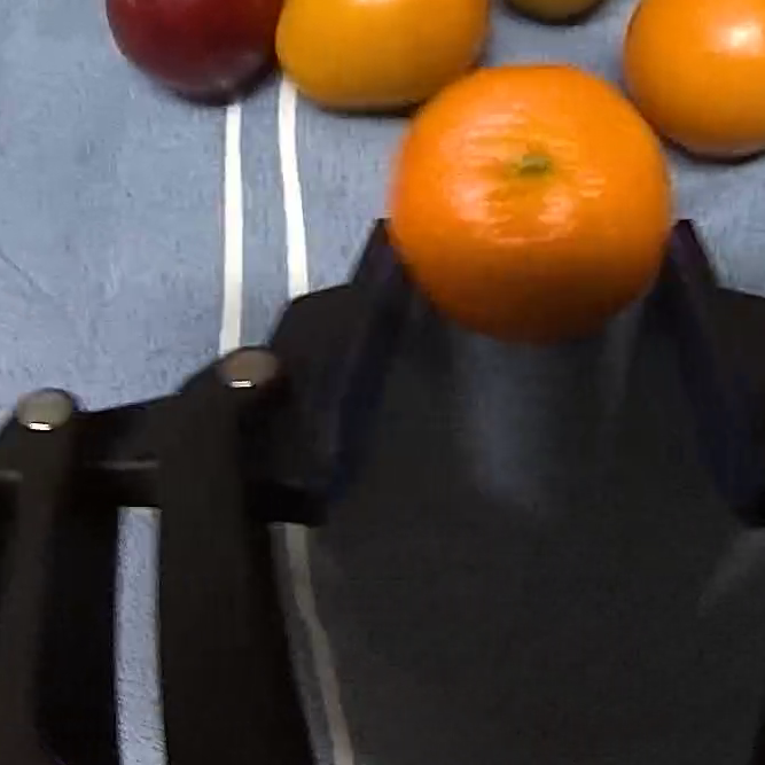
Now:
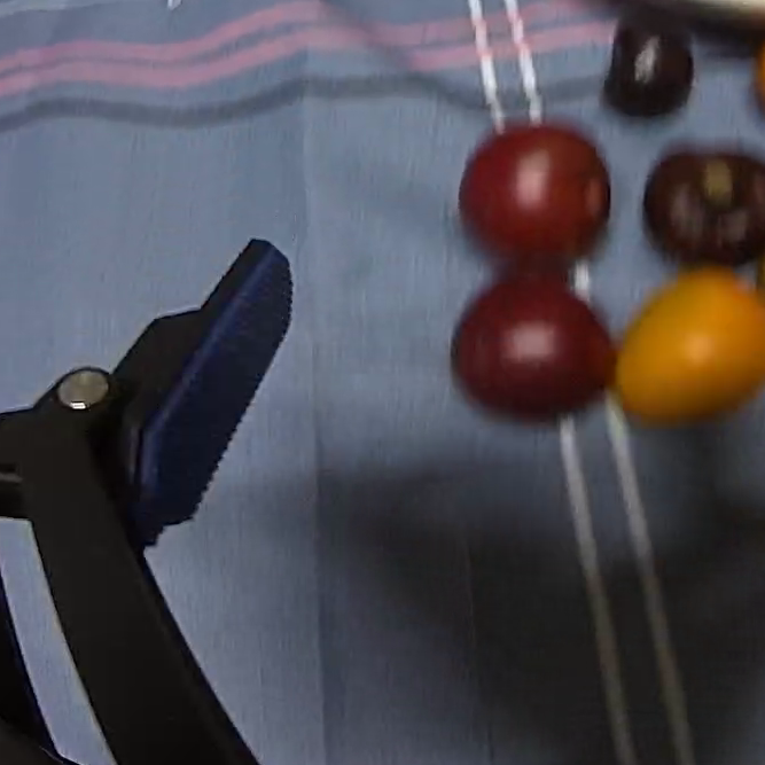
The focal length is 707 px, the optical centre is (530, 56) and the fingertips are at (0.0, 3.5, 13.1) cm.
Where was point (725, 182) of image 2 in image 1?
out of view
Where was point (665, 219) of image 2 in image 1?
out of view
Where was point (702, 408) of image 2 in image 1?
[380, 87]
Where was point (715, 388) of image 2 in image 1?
[388, 49]
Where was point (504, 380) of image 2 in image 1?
[145, 18]
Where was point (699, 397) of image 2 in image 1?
[366, 59]
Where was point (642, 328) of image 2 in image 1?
out of view
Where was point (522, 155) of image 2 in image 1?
out of view
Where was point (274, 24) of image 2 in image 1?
out of view
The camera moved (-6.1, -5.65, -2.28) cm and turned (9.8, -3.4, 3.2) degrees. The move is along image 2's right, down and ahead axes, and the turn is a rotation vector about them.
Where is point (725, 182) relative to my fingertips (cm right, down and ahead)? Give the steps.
Same point in image 1: out of view, so can't triangulate
Depth ≈ 18.8 cm
Right of the camera ≈ 5.4 cm
Down from the camera ≈ 3.5 cm
Offset = (right, down, depth) − fingertips = (5.4, 3.5, 18.8) − (0.0, 3.5, 13.1) = (5.4, 0.0, 5.7) cm
Between the fingers? no
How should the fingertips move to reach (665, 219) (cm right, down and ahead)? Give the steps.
Same point in image 1: out of view, so can't triangulate
Depth ≈ 18.6 cm
Right of the camera ≈ 3.7 cm
Down from the camera ≈ 4.4 cm
Offset = (right, down, depth) − fingertips = (3.7, 4.4, 18.6) − (0.0, 3.5, 13.1) = (3.7, 0.9, 5.5) cm
Between the fingers? no
